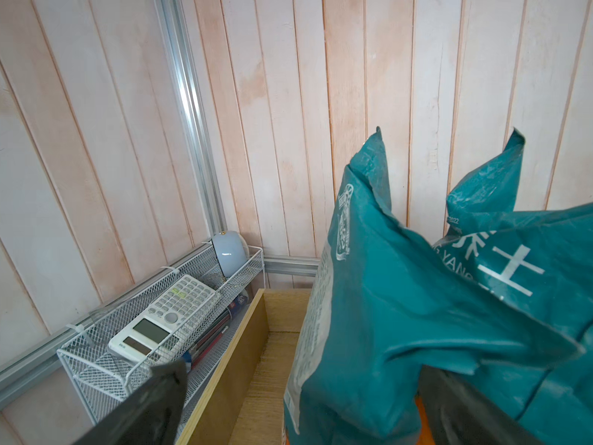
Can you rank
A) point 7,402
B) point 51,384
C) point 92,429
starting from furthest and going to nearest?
point 51,384, point 7,402, point 92,429

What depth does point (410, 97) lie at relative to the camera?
40.3 cm

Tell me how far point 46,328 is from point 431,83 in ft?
2.09

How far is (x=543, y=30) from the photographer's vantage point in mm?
331

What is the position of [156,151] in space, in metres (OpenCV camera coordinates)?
(-0.260, -0.123, 0.476)

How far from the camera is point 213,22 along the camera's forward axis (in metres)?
0.47

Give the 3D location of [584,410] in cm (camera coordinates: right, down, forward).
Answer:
(15.7, 9.6, 13.0)

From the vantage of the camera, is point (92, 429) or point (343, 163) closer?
point (92, 429)

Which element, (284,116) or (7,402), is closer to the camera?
(7,402)

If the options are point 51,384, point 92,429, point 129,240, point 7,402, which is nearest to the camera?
point 92,429

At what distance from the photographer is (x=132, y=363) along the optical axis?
0.32 m

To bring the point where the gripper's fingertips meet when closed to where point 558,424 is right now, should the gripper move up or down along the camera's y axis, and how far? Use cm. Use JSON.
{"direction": "down", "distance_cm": 5.5}

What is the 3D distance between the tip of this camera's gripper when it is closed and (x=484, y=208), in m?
0.18

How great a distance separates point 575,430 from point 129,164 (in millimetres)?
567

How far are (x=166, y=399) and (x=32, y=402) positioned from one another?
41.8cm

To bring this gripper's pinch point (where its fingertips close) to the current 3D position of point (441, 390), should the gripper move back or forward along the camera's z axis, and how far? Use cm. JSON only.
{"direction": "back", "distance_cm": 1.9}

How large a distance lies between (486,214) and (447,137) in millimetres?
278

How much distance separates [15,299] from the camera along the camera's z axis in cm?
31.0

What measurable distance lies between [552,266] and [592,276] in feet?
0.05

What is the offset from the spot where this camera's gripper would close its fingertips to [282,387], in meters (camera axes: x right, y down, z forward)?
(-0.022, 0.161, 0.247)

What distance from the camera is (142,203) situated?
1.487 feet

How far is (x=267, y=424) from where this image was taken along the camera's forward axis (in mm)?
301

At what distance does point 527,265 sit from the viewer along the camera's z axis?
0.14 metres

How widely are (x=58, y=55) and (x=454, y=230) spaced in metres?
0.51

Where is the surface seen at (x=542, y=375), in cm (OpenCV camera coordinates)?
(14.3, 8.3, 13.9)

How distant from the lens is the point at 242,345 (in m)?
0.34

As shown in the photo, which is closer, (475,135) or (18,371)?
(18,371)
